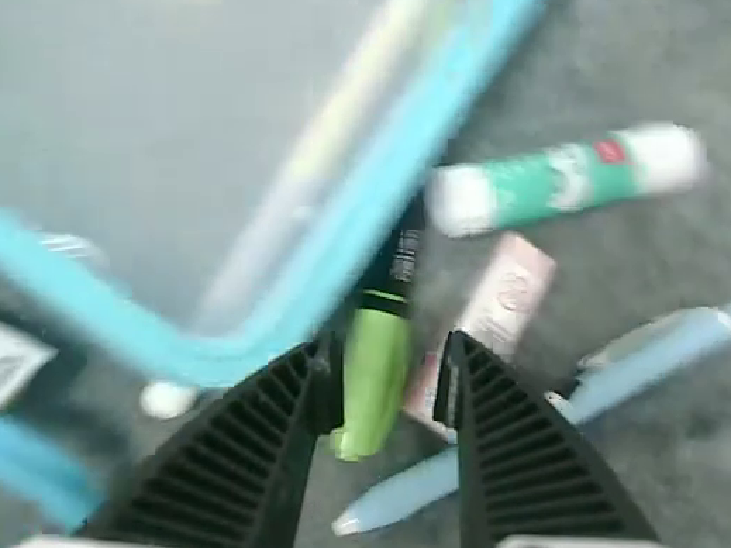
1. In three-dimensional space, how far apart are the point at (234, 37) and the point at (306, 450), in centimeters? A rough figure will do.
12 cm
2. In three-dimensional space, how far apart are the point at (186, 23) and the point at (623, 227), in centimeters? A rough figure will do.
14 cm
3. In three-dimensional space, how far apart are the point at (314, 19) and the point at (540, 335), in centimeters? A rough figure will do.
11 cm
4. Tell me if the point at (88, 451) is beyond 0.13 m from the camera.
yes
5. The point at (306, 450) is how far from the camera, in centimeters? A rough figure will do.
11 cm
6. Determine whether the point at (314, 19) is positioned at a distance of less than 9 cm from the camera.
no
